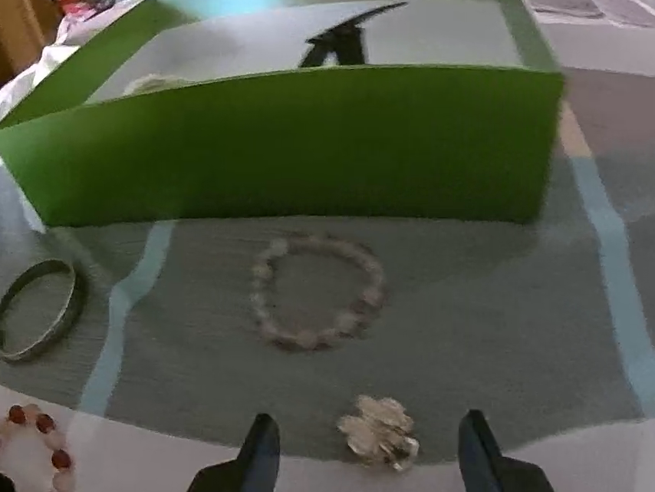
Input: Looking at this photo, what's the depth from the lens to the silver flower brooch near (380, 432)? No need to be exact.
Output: Roughly 15 centimeters
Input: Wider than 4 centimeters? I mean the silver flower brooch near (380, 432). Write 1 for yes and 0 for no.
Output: 0
